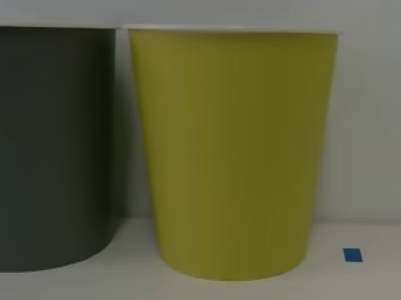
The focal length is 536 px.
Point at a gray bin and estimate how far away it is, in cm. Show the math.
Position in the image: (27, 147)
Edges: (36, 27), (36, 271)
Span in the image = 271 - 27 = 244 px
Physical span ~ 22.8 cm
Distance from the camera = focal length * physical span / span in the image = 536 * 22.8 / 244 = 50.1 cm
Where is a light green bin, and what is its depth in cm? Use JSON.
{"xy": [231, 152], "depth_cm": 45.9}
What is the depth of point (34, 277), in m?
0.51
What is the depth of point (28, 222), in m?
0.50
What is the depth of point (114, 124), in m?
0.63
